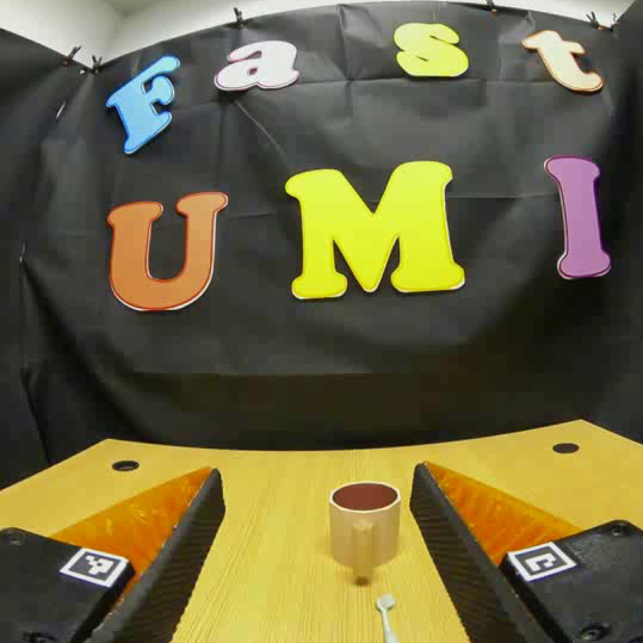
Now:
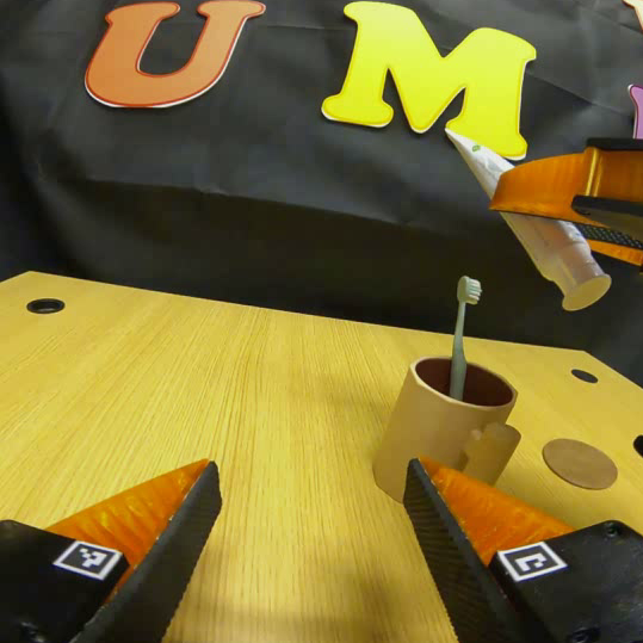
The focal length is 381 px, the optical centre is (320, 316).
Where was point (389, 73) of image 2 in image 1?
[334, 243]
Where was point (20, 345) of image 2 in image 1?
[106, 494]
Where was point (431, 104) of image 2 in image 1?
[373, 263]
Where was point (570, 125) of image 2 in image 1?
[500, 231]
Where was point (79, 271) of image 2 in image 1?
[146, 438]
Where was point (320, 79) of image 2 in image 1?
[284, 262]
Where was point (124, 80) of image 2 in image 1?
[141, 286]
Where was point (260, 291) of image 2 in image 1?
[283, 438]
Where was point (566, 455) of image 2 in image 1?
hidden
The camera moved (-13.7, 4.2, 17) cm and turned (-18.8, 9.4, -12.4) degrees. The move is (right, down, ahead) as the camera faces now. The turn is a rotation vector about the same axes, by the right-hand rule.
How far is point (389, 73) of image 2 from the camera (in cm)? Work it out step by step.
Match in image 1: (334, 243)
Lens distortion: too large to triangulate
Estimated depth ≈ 48.5 cm
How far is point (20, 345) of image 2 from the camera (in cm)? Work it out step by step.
Match in image 1: (106, 494)
Lens distortion: too large to triangulate
Estimated depth ≈ 30.1 cm
